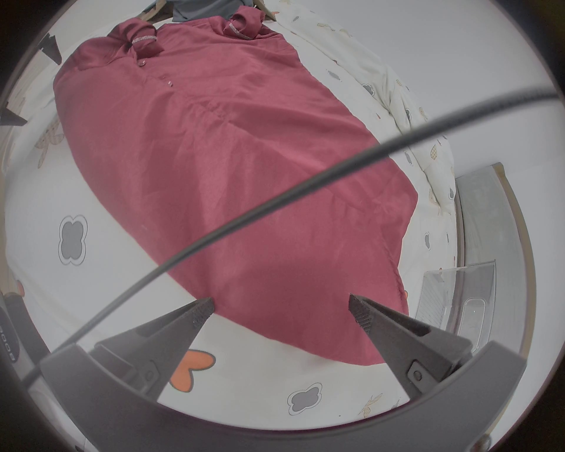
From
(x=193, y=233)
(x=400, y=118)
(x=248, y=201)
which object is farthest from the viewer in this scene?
(x=400, y=118)

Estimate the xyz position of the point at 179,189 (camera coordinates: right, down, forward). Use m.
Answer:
(-0.077, -0.028, 0.100)

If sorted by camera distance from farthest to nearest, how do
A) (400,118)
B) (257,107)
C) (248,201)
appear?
(400,118) → (257,107) → (248,201)

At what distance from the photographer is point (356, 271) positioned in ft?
0.460

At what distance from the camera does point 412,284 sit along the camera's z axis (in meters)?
0.208

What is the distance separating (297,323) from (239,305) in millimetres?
48

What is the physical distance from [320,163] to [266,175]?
7.1 centimetres

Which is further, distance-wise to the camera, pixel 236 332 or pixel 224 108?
pixel 224 108

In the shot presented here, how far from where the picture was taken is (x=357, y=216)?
6.32 inches

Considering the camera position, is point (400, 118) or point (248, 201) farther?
point (400, 118)

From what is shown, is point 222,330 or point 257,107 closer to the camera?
point 222,330

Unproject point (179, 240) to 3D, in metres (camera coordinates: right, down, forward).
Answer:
(-0.070, 0.009, 0.092)

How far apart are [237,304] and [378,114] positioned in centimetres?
48.9

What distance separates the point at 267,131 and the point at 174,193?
4.23 inches

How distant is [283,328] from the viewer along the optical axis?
0.344 feet

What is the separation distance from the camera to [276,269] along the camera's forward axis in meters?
0.114

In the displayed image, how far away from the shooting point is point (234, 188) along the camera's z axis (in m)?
0.116

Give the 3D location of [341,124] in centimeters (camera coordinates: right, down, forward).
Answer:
(9.1, -15.7, 19.7)

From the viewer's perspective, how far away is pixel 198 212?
10.2cm

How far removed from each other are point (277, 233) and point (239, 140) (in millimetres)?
91

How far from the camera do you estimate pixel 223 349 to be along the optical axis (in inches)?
3.73

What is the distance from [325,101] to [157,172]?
25.7 cm

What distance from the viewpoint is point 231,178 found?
11.7 cm
